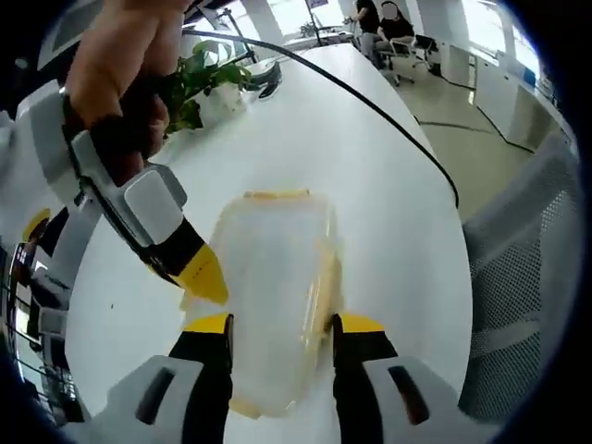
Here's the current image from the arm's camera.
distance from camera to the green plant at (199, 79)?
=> 37.9 cm.
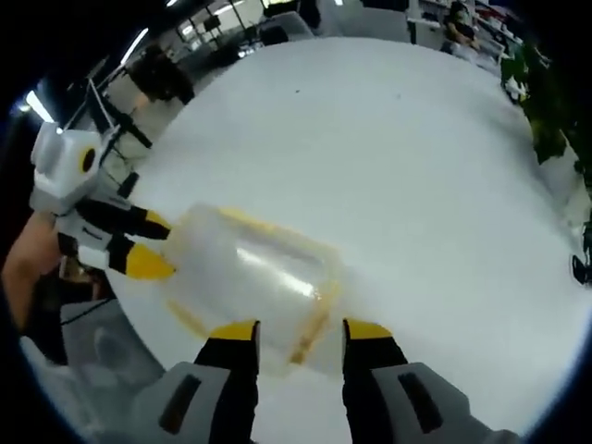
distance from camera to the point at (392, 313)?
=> 16.9 cm.
